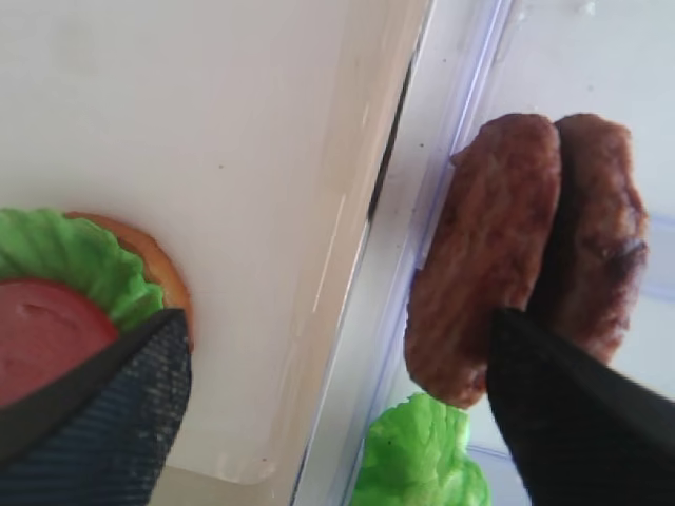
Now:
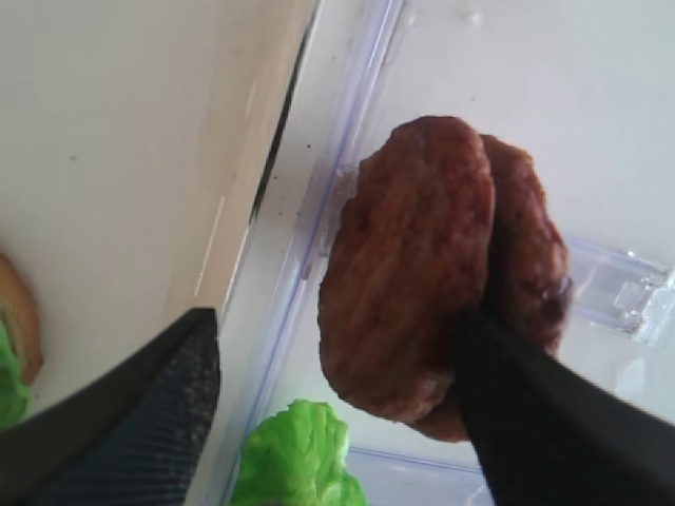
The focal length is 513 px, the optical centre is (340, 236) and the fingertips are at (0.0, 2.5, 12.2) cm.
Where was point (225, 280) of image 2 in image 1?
[342, 285]
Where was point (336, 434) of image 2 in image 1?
[456, 424]
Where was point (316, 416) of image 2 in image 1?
[436, 409]
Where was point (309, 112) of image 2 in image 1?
[422, 113]
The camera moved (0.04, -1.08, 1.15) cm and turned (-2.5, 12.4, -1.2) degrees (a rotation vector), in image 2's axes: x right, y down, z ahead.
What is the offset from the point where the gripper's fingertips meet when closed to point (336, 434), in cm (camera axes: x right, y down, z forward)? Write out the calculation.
Match in image 1: (456, 424)
Lens distortion: small
Corrected for the turn = (456, 424) rotated by (2.5, -12.4, 1.2) degrees = (339, 396)
Parallax in y = 396 - 434 = -38 px
Pixels from centre = 396 - 236 = 160 px
Depth = (focal length * move down - pixels from centre * move ahead) / parallax = (513 * (-1.08) - 160 * 1.15) / (-38) = (-554.04 - 184) / (-38) = -738.04 / (-38) = 19.4 cm
Right of the camera = (x - centre x) * depth / focal length = (336 - 340) * 19.4 / 513 = -0.2 cm
Down from the camera = (y - centre y) * depth / focal length = (434 - 236) * 19.4 / 513 = 7.5 cm
From the fingertips = (right, down, depth) - fingertips = (-0.2, 7.5, 19.4) - (0.0, 2.5, 12.2) = (-0.2, 5.0, 7.2) cm
Would closing now pinch that exact spot? no
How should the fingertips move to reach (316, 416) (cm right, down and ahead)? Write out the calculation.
Match in image 1: (436, 409)
Lens distortion: small
Corrected for the turn = (436, 409) rotated by (2.5, -12.4, 1.2) degrees = (320, 383)
Parallax in y = 383 - 416 = -33 px
Pixels from centre = 383 - 236 = 147 px
Depth = (focal length * move down - pixels from centre * move ahead) / parallax = (513 * (-1.08) - 147 * 1.15) / (-33) = (-554.04 - 169.05) / (-33) = -723.09 / (-33) = 21.9 cm
Right of the camera = (x - centre x) * depth / focal length = (316 - 340) * 21.9 / 513 = -1.0 cm
Down from the camera = (y - centre y) * depth / focal length = (416 - 236) * 21.9 / 513 = 7.7 cm
From the fingertips = (right, down, depth) - fingertips = (-1.0, 7.7, 21.9) - (0.0, 2.5, 12.2) = (-1.0, 5.2, 9.7) cm
Would closing now pinch that exact spot? no
